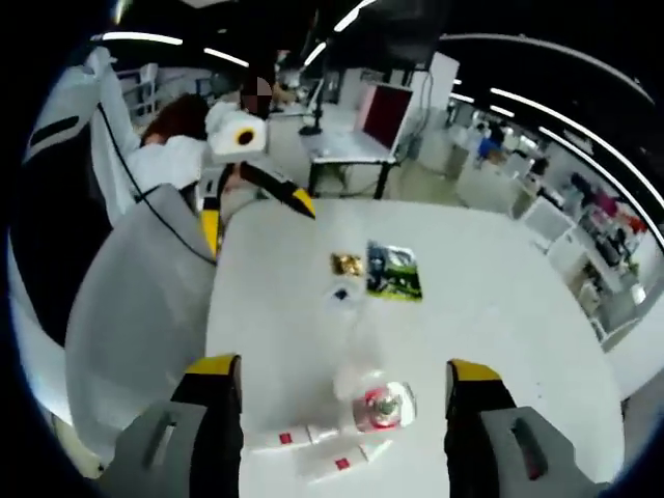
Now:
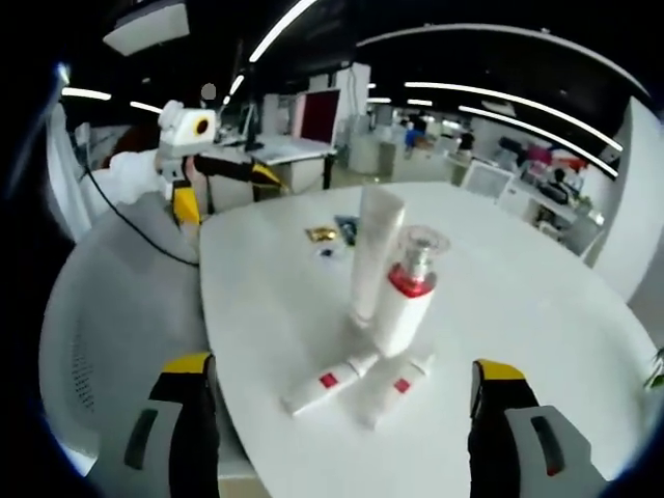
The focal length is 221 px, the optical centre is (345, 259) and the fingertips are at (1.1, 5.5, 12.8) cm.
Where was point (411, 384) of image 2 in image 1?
[350, 464]
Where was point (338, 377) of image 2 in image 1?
[294, 438]
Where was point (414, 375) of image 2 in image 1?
[357, 458]
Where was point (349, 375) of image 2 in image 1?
[304, 439]
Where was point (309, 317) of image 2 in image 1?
[297, 367]
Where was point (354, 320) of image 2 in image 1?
[334, 386]
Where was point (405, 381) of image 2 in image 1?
[346, 461]
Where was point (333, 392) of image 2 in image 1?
[288, 448]
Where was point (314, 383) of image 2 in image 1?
[274, 436]
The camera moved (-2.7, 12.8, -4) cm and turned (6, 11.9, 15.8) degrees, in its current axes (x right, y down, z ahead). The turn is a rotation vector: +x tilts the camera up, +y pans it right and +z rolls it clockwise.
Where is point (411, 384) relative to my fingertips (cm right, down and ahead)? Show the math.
Match in image 1: (350, 464)
Lens distortion: too large to triangulate
Depth: about 19.7 cm
Right of the camera: about 6.8 cm
Down from the camera: about 13.0 cm
Offset = (right, down, depth) - fingertips = (6.8, 13.0, 19.7) - (1.1, 5.5, 12.8) = (5.7, 7.5, 6.9) cm
Would the fingertips close on that exact spot? no
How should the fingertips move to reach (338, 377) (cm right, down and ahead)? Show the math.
Match in image 1: (294, 438)
Lens distortion: too large to triangulate
Depth: about 20.1 cm
Right of the camera: about -0.7 cm
Down from the camera: about 11.9 cm
Offset = (right, down, depth) - fingertips = (-0.7, 11.9, 20.1) - (1.1, 5.5, 12.8) = (-1.8, 6.4, 7.3) cm
Would the fingertips close on that exact spot? no
